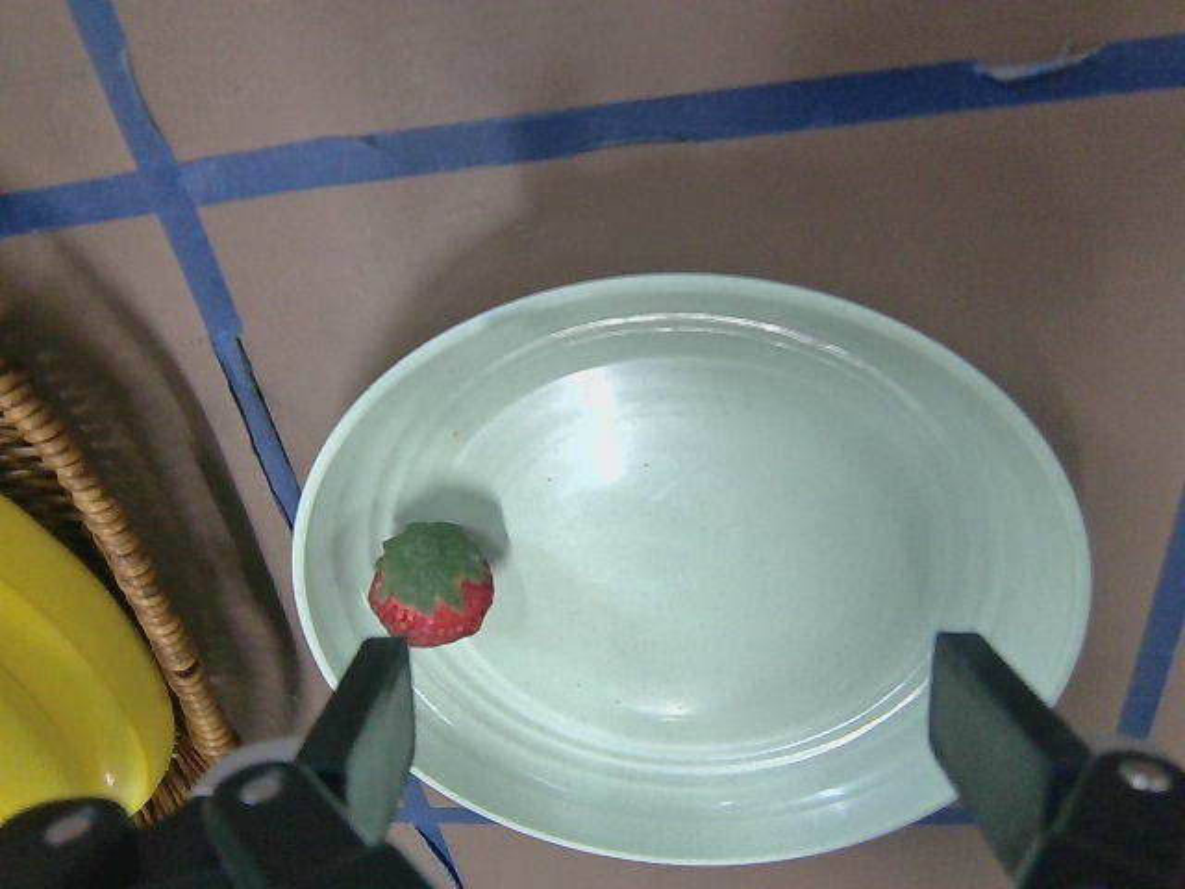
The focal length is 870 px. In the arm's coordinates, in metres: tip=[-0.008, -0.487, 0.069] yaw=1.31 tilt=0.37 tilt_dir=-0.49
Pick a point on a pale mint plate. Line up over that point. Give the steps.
Pale mint plate: pixel (734, 489)
Going straight down, the gripper lands at: (679, 462)
Gap right in the picture ≈ 0.013 m
Gap up in the picture ≈ -0.008 m
Picture right, in the arm's axes = (cos(yaw), sin(yaw)) = (cos(1.31), sin(1.31)) = (0.258, 0.966)
Picture up, in the arm's axes = (-sin(yaw), cos(yaw)) = (-0.966, 0.258)
Move = gap right * picture right + gap up * picture up = 0.013 * (0.258, 0.966) + (-0.008) * (-0.966, 0.258) = (0.011, 0.010) m
New position = tip + move = (-0.008, -0.487) + (0.011, 0.010) = (0.003, -0.477) m
Distance to move = sqrt(0.011^2 + 0.010^2) = 0.015 m
Lined up to begin with (within 0.02 m)? 0.015 < 0.02, so yes
